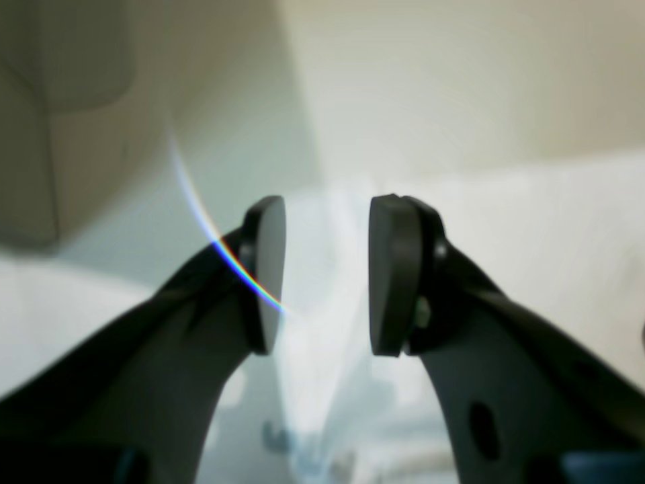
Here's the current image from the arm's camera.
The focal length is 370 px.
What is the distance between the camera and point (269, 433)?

I'd estimate 0.215 metres.

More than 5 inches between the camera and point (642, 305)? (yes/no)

yes

